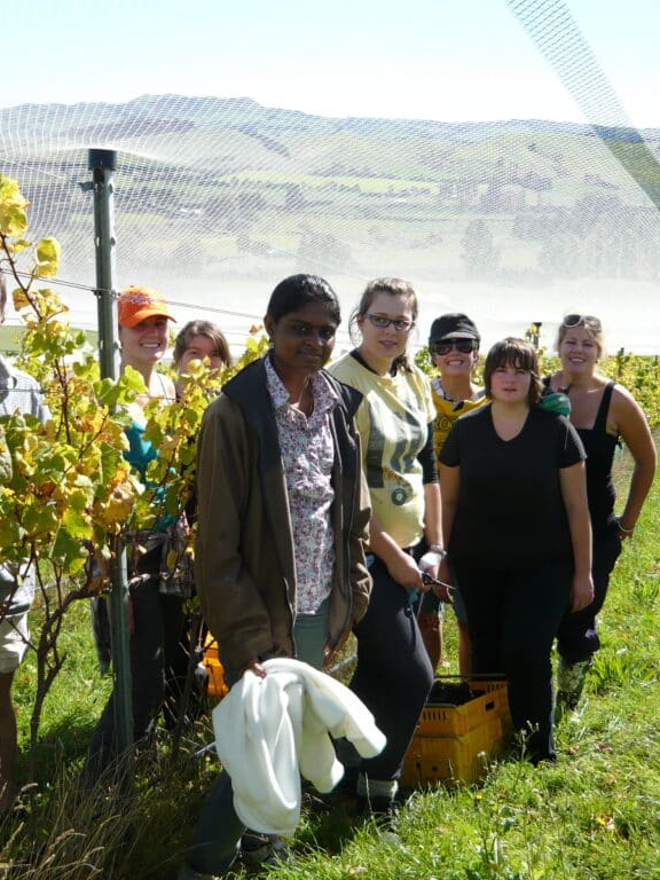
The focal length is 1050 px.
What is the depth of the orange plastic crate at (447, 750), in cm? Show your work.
Opposite edges: (406, 757), (503, 749)
Real size ≈ 33.4 cm
Apparent size = √((503 - 406)² + (757 - 749)²) = 97 px
Depth = focal length × real size / apparent size = 1050 × 33.4 / 97 = 361.5 cm
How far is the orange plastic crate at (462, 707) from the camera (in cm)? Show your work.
Opposite edges: (420, 716), (510, 719)
Real size ≈ 30.9 cm
Apparent size = √((510 - 420)² + (719 - 716)²) = 90 px
Depth = focal length × real size / apparent size = 1050 × 30.9 / 90 = 360.5 cm
